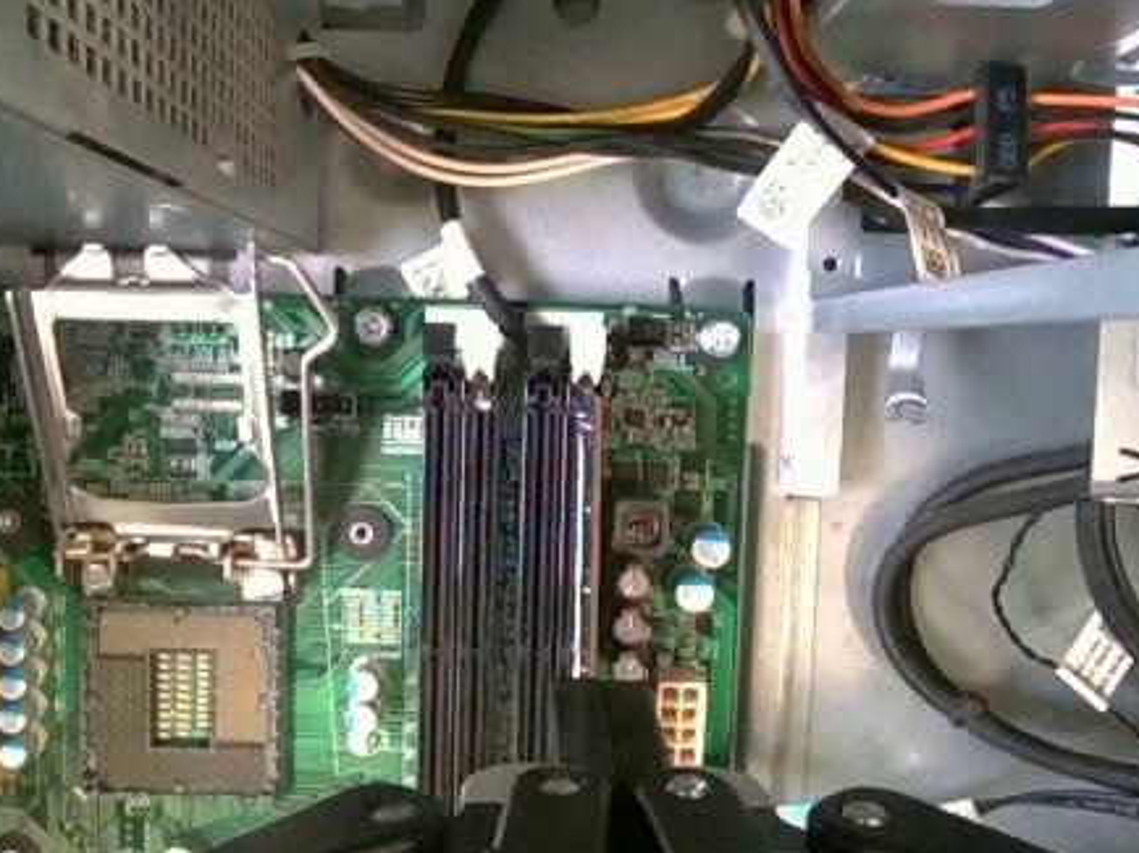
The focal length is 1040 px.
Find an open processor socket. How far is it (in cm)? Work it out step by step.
Location: (171, 694)
Edge pixels: (93, 700), (276, 700)
Size in pixels = 276 - 93 = 183 px
True size ~ 3.9 cm
Depth = focal length * true size / size in pixels = 1040 * 3.9 / 183 = 22.2 cm
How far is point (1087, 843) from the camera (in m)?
0.233
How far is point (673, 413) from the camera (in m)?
0.219
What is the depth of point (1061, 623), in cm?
23.8
